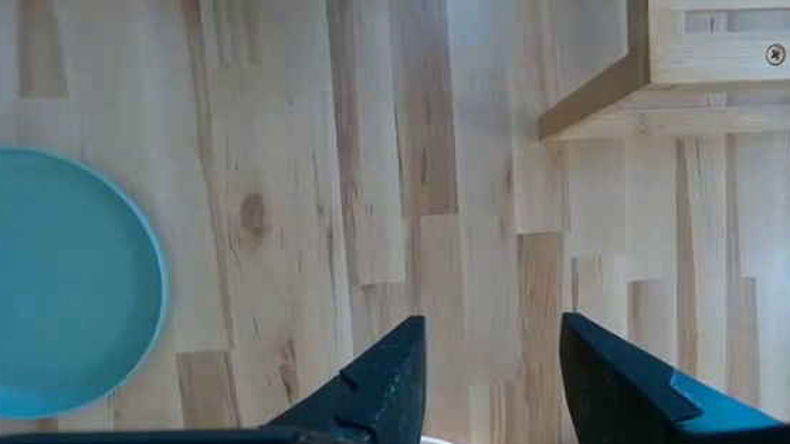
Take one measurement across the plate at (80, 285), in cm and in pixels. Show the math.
Real size ≈ 17.3 cm
Edge pixels: (79, 163), (79, 406)
Apparent size = 406 - 163 = 243 px
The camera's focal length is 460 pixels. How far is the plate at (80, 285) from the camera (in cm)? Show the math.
Depth = focal length * real size / apparent size = 460 * 17.3 / 243 = 32.7 cm
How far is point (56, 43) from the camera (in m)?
0.32
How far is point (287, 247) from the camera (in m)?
0.35
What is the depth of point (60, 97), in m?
0.32
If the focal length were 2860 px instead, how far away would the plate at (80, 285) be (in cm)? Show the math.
Depth = focal length * real size / apparent size = 2860 * 17.3 / 243 = 203.6 cm
